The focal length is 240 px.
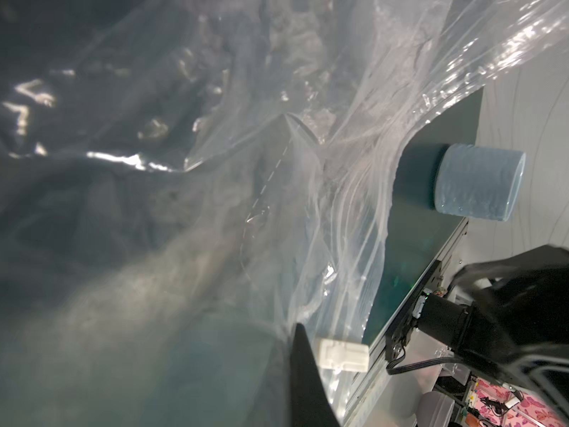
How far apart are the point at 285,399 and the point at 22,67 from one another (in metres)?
0.10

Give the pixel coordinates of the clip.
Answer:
(343,354)

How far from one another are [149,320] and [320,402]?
0.08 metres

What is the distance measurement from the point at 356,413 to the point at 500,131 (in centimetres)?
55.2

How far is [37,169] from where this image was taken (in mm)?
67

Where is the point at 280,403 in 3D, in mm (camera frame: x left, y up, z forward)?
(1, -46, 63)

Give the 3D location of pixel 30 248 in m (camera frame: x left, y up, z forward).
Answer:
(0.076, -0.010, 0.073)

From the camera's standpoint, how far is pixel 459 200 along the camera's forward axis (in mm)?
334

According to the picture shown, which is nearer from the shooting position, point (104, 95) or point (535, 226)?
point (104, 95)

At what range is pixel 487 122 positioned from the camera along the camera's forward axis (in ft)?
1.56

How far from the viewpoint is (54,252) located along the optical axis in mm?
78

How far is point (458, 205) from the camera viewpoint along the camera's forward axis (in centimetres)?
33.7

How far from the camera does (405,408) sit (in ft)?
1.79

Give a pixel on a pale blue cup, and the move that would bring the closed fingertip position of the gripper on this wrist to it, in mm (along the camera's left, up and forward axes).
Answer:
[480,182], offset (-264, 89, 220)

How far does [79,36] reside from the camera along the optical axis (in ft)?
0.21

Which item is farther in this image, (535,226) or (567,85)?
(535,226)

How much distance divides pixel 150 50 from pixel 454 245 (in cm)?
63.4

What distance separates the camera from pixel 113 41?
0.07m

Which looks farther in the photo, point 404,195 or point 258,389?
point 404,195
